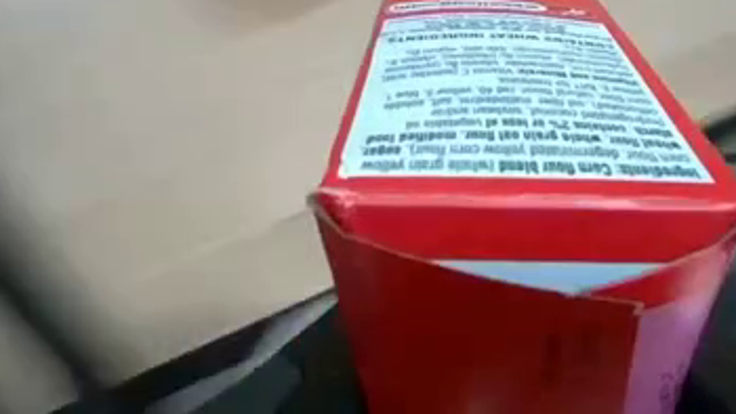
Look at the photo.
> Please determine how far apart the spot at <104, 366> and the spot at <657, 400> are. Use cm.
31.5 centimetres.
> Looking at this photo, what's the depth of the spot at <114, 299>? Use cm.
32.7 centimetres.
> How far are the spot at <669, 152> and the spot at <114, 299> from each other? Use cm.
30.5 centimetres.
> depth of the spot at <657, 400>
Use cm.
6.2 centimetres.
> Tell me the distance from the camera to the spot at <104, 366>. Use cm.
33.4 centimetres.
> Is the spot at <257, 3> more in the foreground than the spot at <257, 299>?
Yes.
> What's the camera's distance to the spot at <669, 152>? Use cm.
6.2 centimetres.
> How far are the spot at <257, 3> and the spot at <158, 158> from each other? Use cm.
7.7 centimetres.
